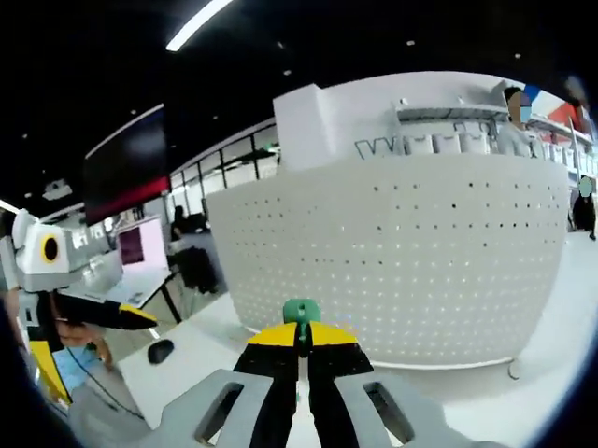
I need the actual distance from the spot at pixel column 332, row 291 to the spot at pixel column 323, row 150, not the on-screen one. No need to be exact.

It's about 247 cm.

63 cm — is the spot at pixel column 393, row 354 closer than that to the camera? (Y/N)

Y.

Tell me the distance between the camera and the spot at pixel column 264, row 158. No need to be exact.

The spot at pixel column 264, row 158 sits about 379 cm away.

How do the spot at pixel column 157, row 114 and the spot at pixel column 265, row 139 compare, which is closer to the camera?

That's the spot at pixel column 157, row 114.

